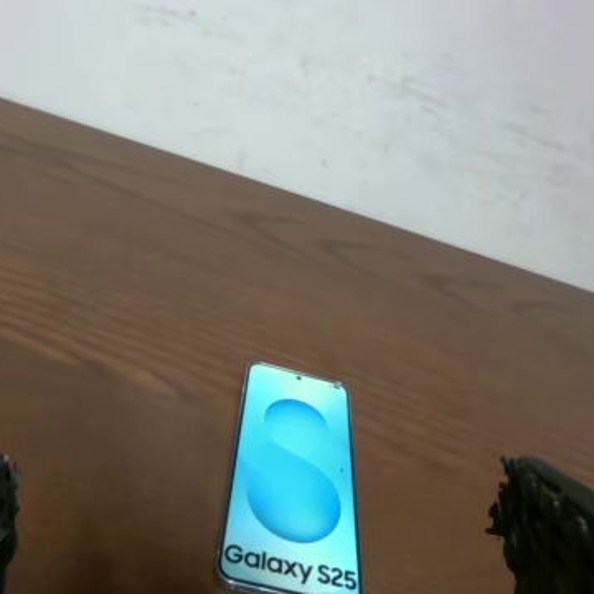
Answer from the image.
Operator: Where is the phone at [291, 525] relative to my fingertips, in my own frame (centimetres)?
Robot: Right: 1.8 centimeters, down: 14.4 centimeters, forward: 11.7 centimeters.
